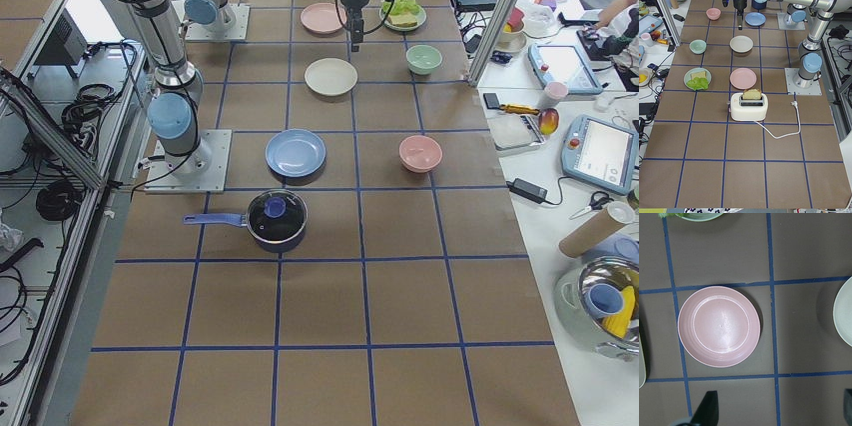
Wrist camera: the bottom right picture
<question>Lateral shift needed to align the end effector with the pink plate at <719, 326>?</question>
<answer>0.127 m to the left</answer>
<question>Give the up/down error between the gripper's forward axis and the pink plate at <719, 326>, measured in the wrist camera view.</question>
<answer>0.002 m up</answer>
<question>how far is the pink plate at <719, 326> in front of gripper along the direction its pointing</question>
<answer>0.364 m</answer>
